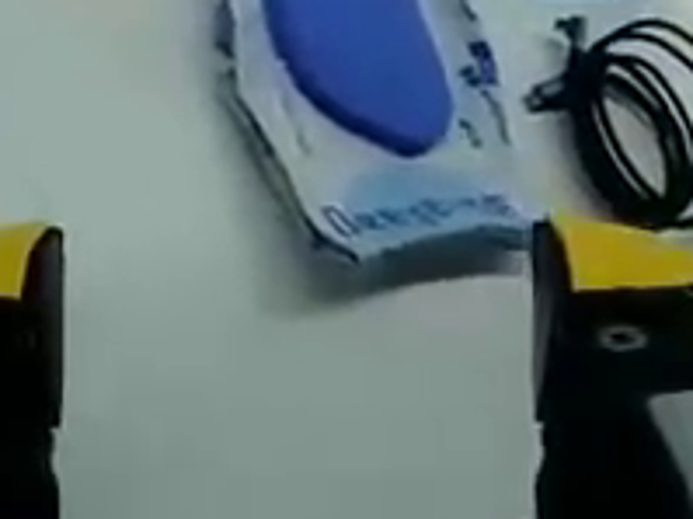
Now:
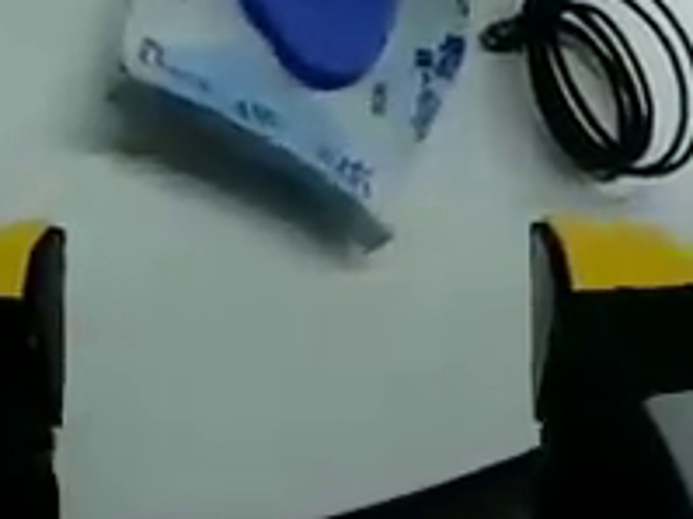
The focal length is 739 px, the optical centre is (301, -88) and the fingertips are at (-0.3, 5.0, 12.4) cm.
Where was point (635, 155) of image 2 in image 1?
[681, 205]
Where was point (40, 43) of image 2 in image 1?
[90, 127]
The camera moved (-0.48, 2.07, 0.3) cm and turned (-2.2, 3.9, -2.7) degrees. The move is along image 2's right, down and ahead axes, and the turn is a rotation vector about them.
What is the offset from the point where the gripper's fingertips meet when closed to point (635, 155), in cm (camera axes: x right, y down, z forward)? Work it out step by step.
In image 1: (681, 205)
Lens distortion: too large to triangulate
Depth ≈ 32.3 cm
Right of the camera ≈ 16.4 cm
Down from the camera ≈ 12.0 cm
Offset = (right, down, depth) - fingertips = (16.4, 12.0, 32.3) - (-0.3, 5.0, 12.4) = (16.7, 7.0, 19.9) cm
Between the fingers? no
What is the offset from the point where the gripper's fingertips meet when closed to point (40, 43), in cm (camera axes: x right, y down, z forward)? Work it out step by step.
In image 1: (90, 127)
Lens distortion: too large to triangulate
Depth ≈ 21.4 cm
Right of the camera ≈ -8.0 cm
Down from the camera ≈ 4.0 cm
Offset = (right, down, depth) - fingertips = (-8.0, 4.0, 21.4) - (-0.3, 5.0, 12.4) = (-7.7, -1.0, 9.0) cm
Between the fingers? no
